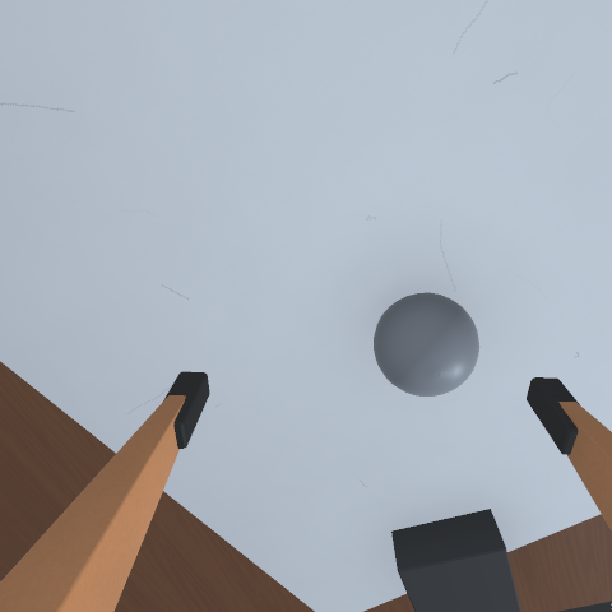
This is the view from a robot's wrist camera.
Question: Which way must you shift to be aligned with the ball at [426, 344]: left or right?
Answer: right

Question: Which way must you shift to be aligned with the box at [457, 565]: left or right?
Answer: right

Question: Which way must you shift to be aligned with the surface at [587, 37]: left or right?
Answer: right

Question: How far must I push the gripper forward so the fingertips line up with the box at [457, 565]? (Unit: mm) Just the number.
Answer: 49

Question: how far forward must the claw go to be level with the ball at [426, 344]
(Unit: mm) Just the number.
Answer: 33

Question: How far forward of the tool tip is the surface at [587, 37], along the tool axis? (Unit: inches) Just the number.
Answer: 2.7

